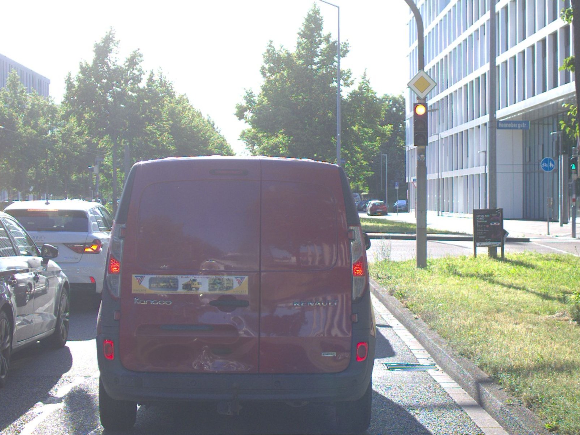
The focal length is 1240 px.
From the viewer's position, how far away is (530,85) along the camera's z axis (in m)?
73.0

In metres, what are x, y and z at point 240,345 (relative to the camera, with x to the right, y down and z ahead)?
(-0.30, 0.76, 7.45)

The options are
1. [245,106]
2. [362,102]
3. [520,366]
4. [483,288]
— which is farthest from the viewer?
[245,106]

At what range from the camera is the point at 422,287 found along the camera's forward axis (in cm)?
1834

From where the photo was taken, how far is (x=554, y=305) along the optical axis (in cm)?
1568

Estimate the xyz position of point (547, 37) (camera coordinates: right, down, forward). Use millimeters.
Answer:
(14061, -9783, 67866)

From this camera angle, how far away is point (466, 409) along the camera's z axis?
9.23 m

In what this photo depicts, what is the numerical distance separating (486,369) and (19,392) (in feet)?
12.5

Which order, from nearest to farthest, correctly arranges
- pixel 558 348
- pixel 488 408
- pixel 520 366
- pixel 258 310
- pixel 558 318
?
pixel 258 310 < pixel 488 408 < pixel 520 366 < pixel 558 348 < pixel 558 318

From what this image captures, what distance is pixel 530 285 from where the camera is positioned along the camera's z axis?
19.4 meters

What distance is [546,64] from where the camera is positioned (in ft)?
222

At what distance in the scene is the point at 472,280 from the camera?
66.4ft

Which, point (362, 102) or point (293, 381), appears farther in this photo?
point (362, 102)

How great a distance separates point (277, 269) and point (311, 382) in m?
0.70

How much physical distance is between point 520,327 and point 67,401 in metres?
5.37

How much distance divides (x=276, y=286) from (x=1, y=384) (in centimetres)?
308

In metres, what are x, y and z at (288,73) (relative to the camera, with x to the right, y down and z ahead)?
(-0.09, -7.93, 68.92)

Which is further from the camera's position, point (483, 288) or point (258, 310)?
point (483, 288)

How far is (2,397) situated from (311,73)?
57.5 meters

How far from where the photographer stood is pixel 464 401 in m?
9.59

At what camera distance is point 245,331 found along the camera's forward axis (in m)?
7.29

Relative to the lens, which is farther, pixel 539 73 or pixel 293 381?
pixel 539 73

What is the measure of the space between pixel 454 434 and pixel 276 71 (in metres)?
61.8
